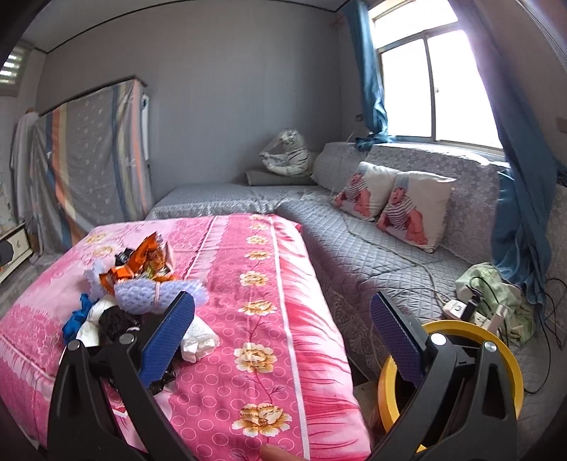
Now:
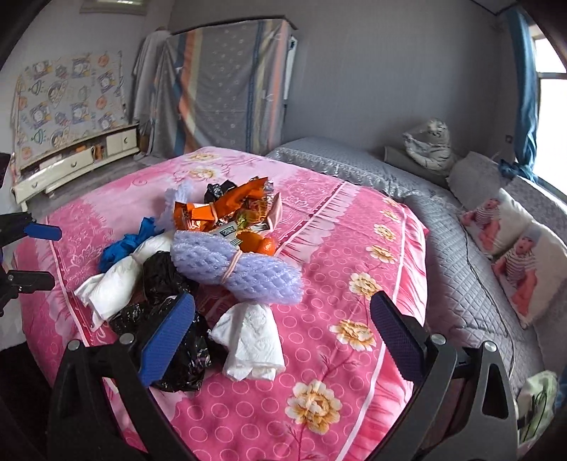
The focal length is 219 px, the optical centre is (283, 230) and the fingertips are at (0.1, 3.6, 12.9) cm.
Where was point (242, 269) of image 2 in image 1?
[164, 292]
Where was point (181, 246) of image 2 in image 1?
[122, 291]
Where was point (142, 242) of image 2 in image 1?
[89, 310]
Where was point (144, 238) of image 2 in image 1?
[88, 308]
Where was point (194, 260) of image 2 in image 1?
[133, 297]
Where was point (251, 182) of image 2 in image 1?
[146, 240]
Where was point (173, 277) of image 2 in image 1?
[124, 317]
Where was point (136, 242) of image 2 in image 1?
[84, 313]
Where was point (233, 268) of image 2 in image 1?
[158, 293]
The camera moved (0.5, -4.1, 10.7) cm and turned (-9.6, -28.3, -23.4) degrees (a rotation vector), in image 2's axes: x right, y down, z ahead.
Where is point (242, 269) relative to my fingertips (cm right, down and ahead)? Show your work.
In image 1: (164, 292)
Lens distortion: significant, but it mostly cancels in the depth
With the camera's turn undone = (164, 292) rotated by (9.6, 28.3, 23.4) degrees = (275, 224)
Shift in y = 224 - 269 = -45 px
Pixels from centre = 224 - 230 = -6 px
Depth = (focal length * move down - pixels from centre * move ahead) / shift = (219 * (-4.1) - (-6) * 10.7) / (-45) = (-897.9 - (-64.2)) / (-45) = -833.7 / (-45) = 18.5 cm
Right of the camera ~ -3.6 cm
Down from the camera ~ 3.4 cm
From the fingertips = (right, down, depth) - fingertips = (-3.6, 3.4, 18.5) - (0.1, 3.6, 12.9) = (-3.7, -0.2, 5.6) cm
Would the fingertips close on that exact spot? no
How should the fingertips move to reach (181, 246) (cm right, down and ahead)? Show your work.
In image 1: (122, 291)
Lens distortion: too large to triangulate
Depth ~ 17.0 cm
Right of the camera ~ -8.6 cm
Down from the camera ~ 1.4 cm
From the fingertips = (right, down, depth) - fingertips = (-8.6, 1.4, 17.0) - (0.1, 3.6, 12.9) = (-8.7, -2.2, 4.1) cm
Would the fingertips close on that exact spot? no
